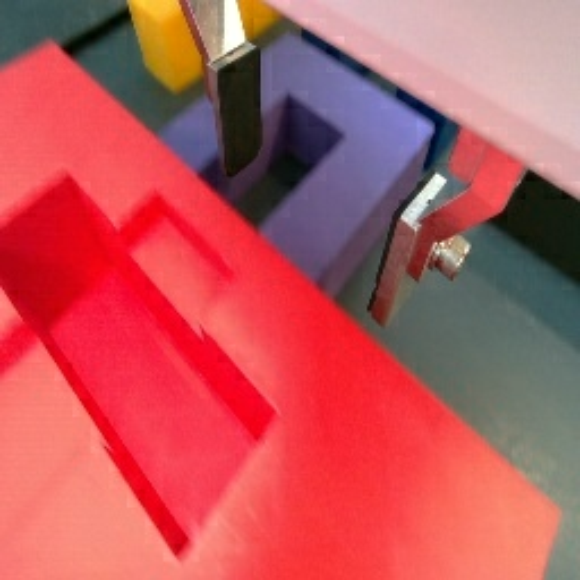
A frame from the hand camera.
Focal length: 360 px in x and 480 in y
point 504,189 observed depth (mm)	87
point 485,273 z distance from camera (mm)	177
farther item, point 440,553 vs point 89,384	point 89,384
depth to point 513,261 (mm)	180
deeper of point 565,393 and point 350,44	point 565,393
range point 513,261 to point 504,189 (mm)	114
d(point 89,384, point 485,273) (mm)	188
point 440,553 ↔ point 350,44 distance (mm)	86
